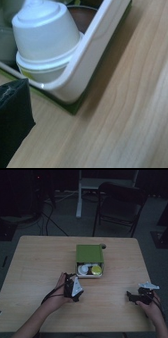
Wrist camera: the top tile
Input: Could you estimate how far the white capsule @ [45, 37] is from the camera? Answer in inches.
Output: Roughly 4.8 inches
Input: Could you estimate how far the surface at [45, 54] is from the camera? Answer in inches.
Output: Roughly 5.0 inches
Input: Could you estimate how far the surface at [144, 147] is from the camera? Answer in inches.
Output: Roughly 5.3 inches
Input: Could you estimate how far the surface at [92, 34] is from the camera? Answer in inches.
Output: Roughly 5.0 inches
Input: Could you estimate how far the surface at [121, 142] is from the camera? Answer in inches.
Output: Roughly 5.8 inches
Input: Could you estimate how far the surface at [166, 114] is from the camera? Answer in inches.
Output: Roughly 5.4 inches
